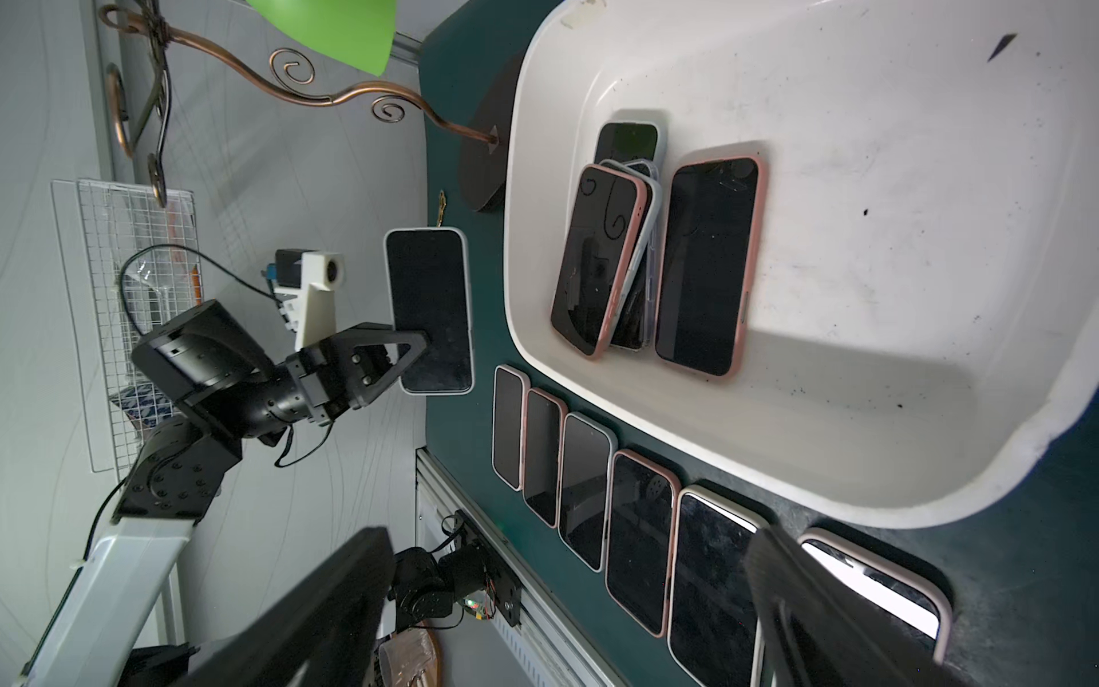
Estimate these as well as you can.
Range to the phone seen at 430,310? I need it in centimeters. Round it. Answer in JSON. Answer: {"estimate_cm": 35}
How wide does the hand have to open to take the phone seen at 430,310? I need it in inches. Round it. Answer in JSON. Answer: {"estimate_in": 3}
